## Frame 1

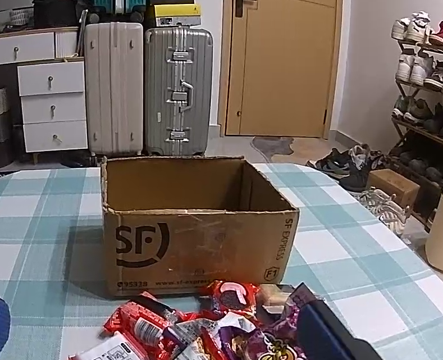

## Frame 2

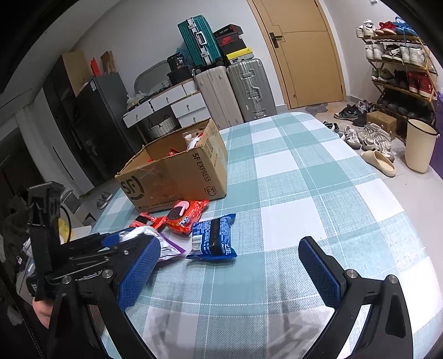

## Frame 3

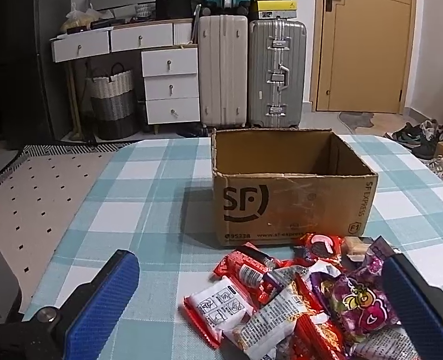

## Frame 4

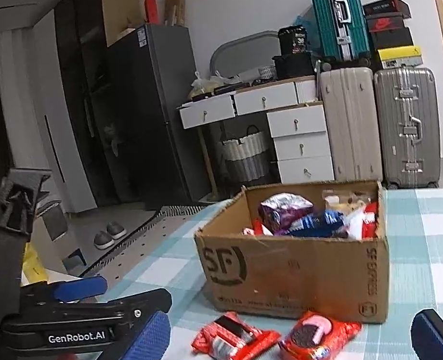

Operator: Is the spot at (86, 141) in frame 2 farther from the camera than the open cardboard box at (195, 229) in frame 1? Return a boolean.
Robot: True
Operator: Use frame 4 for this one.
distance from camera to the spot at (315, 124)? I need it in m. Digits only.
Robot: 1.82
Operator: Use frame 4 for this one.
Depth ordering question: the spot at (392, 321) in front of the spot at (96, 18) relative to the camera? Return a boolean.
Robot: True
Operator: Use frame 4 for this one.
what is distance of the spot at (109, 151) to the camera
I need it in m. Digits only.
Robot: 2.93
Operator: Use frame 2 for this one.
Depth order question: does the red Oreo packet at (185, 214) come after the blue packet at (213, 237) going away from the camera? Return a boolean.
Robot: True
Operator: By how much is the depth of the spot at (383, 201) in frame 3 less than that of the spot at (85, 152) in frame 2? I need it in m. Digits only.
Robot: 1.59
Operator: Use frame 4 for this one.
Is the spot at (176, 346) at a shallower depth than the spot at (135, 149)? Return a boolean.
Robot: True
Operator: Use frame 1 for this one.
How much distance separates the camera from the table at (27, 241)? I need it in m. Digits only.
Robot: 0.51
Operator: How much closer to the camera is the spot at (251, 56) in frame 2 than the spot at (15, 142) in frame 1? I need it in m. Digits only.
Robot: 0.72
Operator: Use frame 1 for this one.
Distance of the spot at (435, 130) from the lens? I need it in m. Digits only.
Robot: 1.87
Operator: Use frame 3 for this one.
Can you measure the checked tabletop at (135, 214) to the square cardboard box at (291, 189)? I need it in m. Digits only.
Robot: 0.31
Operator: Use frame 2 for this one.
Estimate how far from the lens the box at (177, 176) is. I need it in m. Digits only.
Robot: 0.28
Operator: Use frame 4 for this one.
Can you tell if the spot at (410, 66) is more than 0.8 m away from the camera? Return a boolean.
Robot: True
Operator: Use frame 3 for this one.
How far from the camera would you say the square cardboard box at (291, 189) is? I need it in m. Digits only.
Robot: 0.41
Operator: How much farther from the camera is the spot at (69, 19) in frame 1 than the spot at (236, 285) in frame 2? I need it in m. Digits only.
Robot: 1.67
